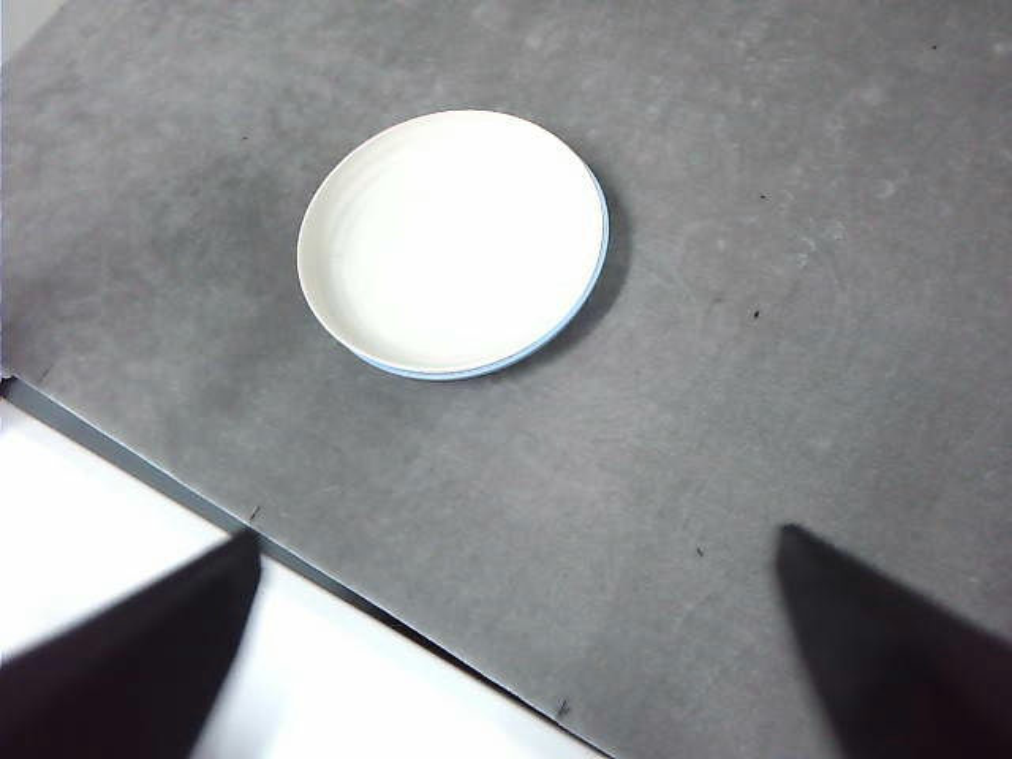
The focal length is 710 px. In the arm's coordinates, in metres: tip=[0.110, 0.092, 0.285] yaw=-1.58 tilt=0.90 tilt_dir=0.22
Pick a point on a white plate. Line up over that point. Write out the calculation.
White plate: pixel (451, 239)
Where the gripper would land: (660, 692)
Gap right in the image: about -0.115 m
Gap up in the image: about 0.282 m
Image right, in the arm's axes = (cos(yaw), sin(yaw)) = (cos(-1.58), sin(-1.58)) = (-0.009, -1.000)
Image up, in the arm's axes = (-sin(yaw), cos(yaw)) = (1.000, -0.009)
Move = gap right * image right + gap up * image up = -0.115 * (-0.009, -1.000) + 0.282 * (1.000, -0.009) = (0.283, 0.112) m
Target = tip + move = (0.110, 0.092) + (0.283, 0.112) = (0.393, 0.204) m
Distance to move = sqrt(0.283^2 + 0.112^2) = 0.304 m
Already lined up (within 0.02 m)? 0.304 >= 0.02, so no
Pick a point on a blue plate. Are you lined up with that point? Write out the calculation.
Blue plate: pixel (579, 298)
Where the gripper would land: (660, 692)
Gap right in the image: about -0.028 m
Gap up in the image: about 0.222 m
Image right, in the arm's axes = (cos(yaw), sin(yaw)) = (cos(-1.58), sin(-1.58)) = (-0.009, -1.000)
Image up, in the arm's axes = (-sin(yaw), cos(yaw)) = (1.000, -0.009)
Move = gap right * image right + gap up * image up = -0.028 * (-0.009, -1.000) + 0.222 * (1.000, -0.009) = (0.222, 0.026) m
Target = tip + move = (0.110, 0.092) + (0.222, 0.026) = (0.332, 0.118) m
Distance to move = sqrt(0.222^2 + 0.026^2) = 0.224 m
Lined up (within 0.02 m)? 0.224 >= 0.02, so no
